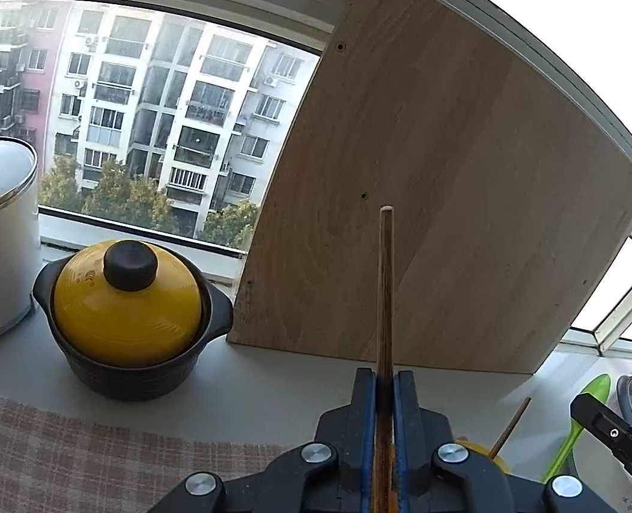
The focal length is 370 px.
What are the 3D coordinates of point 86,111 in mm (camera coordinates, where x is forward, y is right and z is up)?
(374, -294, 183)

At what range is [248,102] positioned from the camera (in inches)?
16.00

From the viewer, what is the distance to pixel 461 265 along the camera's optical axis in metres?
0.42

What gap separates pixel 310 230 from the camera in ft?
1.21

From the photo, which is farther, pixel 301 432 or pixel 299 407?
pixel 299 407

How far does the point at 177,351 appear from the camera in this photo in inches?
11.63

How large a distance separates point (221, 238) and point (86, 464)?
34.2cm

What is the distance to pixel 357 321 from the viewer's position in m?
0.44

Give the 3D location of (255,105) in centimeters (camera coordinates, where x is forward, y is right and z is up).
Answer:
(40.9, -7.7, 17.8)

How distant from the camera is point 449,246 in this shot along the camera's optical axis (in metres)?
0.41

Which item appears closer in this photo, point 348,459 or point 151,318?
point 348,459

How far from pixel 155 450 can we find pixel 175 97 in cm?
37.2

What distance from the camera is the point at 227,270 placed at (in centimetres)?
49.0

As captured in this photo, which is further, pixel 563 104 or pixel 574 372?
pixel 574 372

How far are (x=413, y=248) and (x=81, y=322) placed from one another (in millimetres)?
340

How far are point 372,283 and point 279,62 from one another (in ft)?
0.90

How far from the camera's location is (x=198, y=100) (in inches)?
15.62

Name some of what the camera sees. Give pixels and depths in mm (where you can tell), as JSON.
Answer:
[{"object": "checked cloth", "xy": [48, 477]}, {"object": "green spoon", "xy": [598, 389], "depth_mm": 176}, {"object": "brown wooden chopstick", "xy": [384, 292]}, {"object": "yellow-lidded black pot", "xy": [130, 303], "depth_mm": 280}, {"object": "large wooden board", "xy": [439, 207], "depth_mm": 378}]
